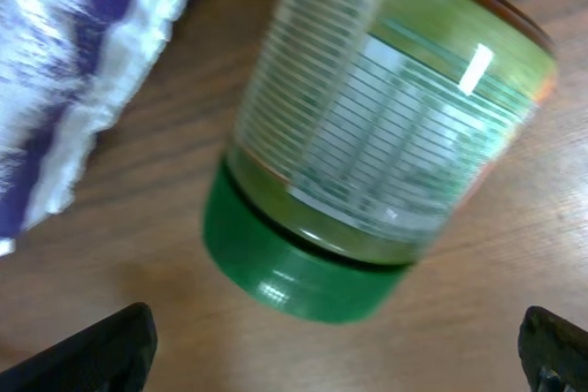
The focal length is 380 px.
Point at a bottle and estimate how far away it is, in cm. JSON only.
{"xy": [404, 75], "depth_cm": 6.9}
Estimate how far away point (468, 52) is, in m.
0.07
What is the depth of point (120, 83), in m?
0.12
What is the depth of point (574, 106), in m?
0.13
